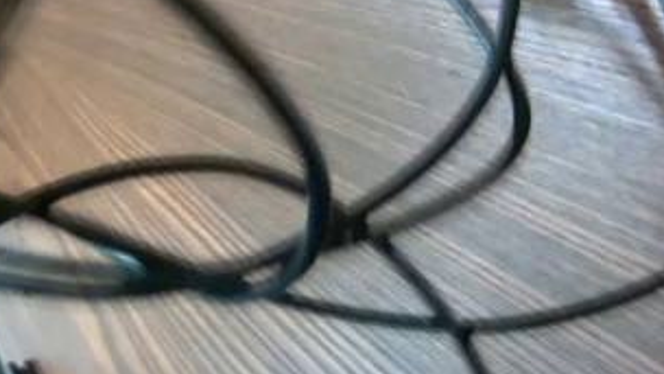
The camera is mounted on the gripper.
### Distance of the point at x=55, y=101 from the lens? Measure in cm. A rough figure will do. Just the number.
50

### What's the z-distance of the point at x=461, y=329 from the camera? Measure in cm. A rough figure will do. Just the number.
21

### Which has the larger depth value, the point at x=499, y=202 or the point at x=188, y=182?
point at x=188, y=182

### As seen in the photo, which lies farther from the camera: the point at x=464, y=274 or the point at x=134, y=228?
point at x=134, y=228

### I need to know if the point at x=477, y=152 is closer than 30 cm to the camera. Write 1 for yes and 0 for no.
1

### Measure the point at x=499, y=202 to the point at x=134, y=228, straight line. Measure in cm. A rough figure will do. Just the number.
24

